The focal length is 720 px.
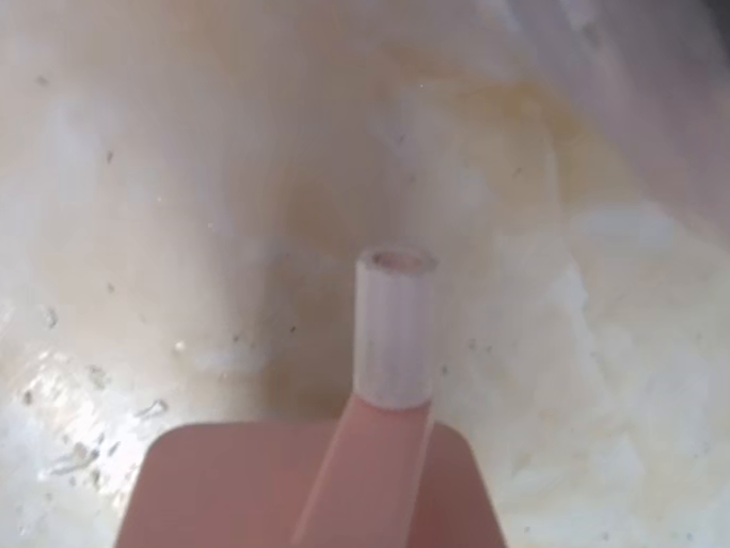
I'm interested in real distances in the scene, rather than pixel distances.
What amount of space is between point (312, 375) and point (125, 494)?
53 mm

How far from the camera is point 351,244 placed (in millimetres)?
168

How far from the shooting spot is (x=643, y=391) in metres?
0.19

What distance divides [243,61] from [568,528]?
13.4 centimetres

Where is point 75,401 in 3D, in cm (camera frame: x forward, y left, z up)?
(16.7, 6.9, -2.8)

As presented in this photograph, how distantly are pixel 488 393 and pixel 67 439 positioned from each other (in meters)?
0.10

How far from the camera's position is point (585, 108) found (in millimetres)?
169

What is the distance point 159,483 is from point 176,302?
65mm

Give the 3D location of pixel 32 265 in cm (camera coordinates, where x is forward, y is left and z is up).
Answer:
(15.9, 7.6, 0.2)

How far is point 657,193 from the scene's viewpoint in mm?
175

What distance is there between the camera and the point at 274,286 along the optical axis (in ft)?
0.55

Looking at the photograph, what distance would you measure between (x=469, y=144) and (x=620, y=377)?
66 millimetres

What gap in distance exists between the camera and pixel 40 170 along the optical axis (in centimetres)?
15.5

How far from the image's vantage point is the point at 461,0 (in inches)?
6.28

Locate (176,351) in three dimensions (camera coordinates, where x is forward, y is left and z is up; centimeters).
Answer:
(16.8, 4.5, -1.7)

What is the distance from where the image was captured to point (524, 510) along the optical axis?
0.19 metres

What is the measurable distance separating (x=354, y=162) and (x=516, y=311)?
0.05 metres

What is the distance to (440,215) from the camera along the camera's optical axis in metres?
0.17
